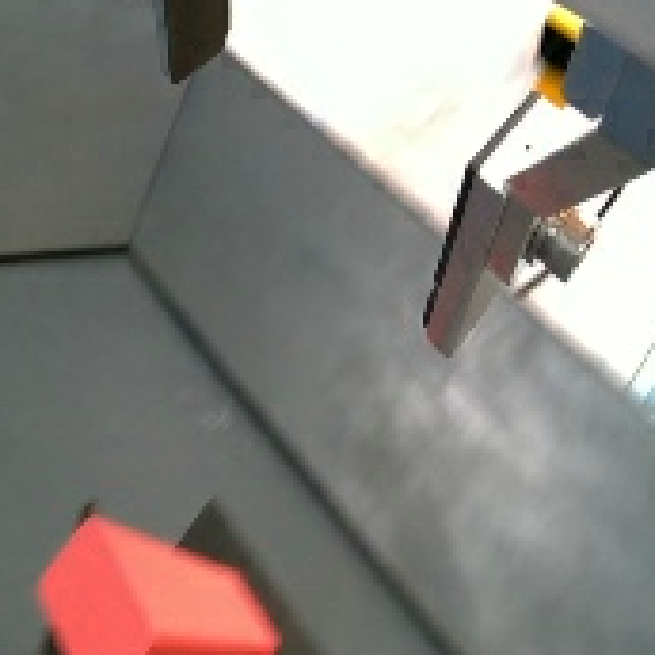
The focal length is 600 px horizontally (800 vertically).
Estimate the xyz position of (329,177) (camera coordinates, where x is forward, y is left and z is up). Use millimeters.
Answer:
(564, -1, 107)

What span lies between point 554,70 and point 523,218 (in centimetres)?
47.0

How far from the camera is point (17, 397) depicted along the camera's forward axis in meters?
0.377

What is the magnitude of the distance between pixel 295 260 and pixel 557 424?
0.234 meters

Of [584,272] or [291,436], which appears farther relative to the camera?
[584,272]

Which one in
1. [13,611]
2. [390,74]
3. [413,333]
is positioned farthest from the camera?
[390,74]

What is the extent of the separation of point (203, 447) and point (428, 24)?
1.266ft

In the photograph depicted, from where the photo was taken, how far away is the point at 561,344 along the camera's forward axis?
49.0 centimetres

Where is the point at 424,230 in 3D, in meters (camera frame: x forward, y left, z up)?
(0.537, -0.085, 0.065)

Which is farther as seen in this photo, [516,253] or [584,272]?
[584,272]

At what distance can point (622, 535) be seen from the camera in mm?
435

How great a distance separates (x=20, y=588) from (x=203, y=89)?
43.8 centimetres

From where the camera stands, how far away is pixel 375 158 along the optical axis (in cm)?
63.6

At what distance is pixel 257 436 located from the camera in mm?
481

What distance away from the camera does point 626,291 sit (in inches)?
21.85

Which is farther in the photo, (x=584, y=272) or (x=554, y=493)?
(x=584, y=272)

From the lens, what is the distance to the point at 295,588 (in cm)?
39.3

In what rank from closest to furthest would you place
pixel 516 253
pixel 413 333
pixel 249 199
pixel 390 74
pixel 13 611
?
pixel 516 253, pixel 13 611, pixel 413 333, pixel 249 199, pixel 390 74

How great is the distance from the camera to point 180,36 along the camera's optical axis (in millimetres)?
135

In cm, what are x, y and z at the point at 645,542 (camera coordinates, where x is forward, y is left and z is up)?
(43.3, -21.6, -10.9)

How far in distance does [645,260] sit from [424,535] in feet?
0.915

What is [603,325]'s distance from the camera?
56.7 cm

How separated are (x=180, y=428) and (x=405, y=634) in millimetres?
191
